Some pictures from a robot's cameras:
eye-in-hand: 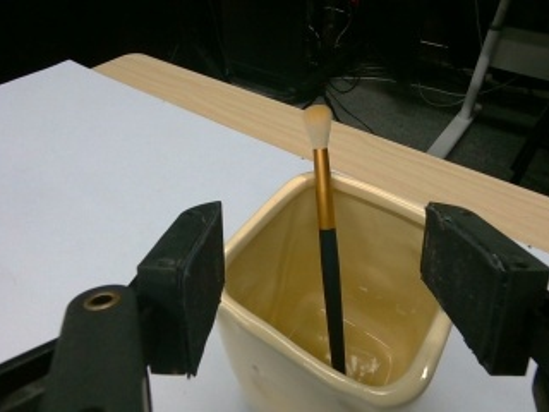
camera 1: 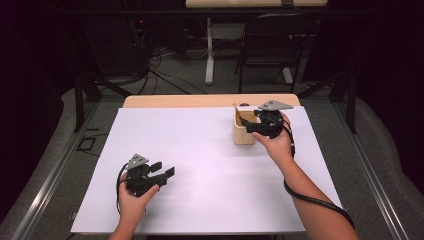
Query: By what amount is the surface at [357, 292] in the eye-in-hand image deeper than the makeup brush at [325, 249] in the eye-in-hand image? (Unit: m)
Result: 0.044 m
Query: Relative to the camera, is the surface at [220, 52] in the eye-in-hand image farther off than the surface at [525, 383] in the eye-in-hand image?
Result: yes
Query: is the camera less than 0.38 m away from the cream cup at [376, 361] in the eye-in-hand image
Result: yes
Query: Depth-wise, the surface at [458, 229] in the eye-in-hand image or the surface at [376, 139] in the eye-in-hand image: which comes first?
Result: the surface at [458, 229] in the eye-in-hand image
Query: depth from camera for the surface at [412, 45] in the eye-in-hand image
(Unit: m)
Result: 1.639 m
